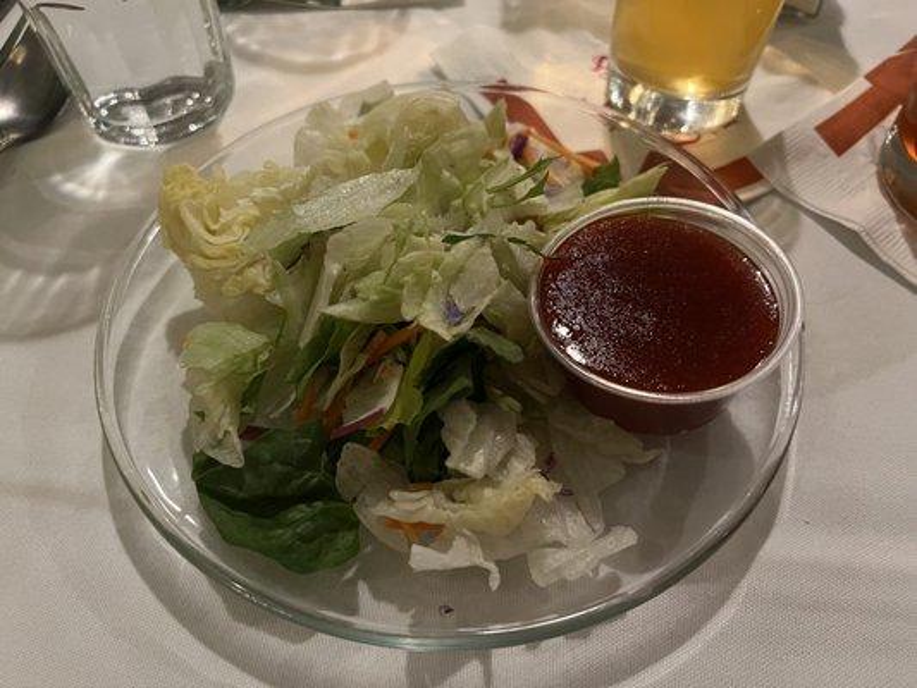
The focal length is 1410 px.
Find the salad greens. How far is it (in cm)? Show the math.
Pixel: (391, 346)
Opposite edges: (315, 109), (491, 583)
Size in pixels = √((491 - 315)² + (583 - 109)²) = 506 px
Physical size ≈ 13.5 cm
Depth = focal length · physical size / size in pixels = 1410 · 13.5 / 506 = 37.6 cm
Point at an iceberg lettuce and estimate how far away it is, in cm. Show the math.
Pixel: (221, 384)
Opposite edges: (214, 458), (226, 322)
Size in pixels = √((226 - 214)² + (458 - 322)²) = 137 px
Physical size ≈ 3.6 cm
Depth = focal length · physical size / size in pixels = 1410 · 3.6 / 137 = 37.1 cm
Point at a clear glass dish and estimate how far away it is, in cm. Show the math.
Pixel: (379, 573)
Opposite edges: (100, 413), (776, 470)
Size in pixels = √((776 - 100)² + (470 - 413)²) = 678 px
Physical size ≈ 17.9 cm
Depth = focal length · physical size / size in pixels = 1410 · 17.9 / 678 = 37.2 cm
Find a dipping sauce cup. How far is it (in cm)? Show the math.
Pixel: (661, 288)
Opposite edges: (530, 308), (799, 308)
Size in pixels = 799 - 530 = 269 px
Physical size ≈ 7.2 cm
Depth = focal length · physical size / size in pixels = 1410 · 7.2 / 269 = 37.7 cm
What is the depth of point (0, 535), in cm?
37.6
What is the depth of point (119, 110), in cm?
47.6
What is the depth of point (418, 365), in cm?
36.6
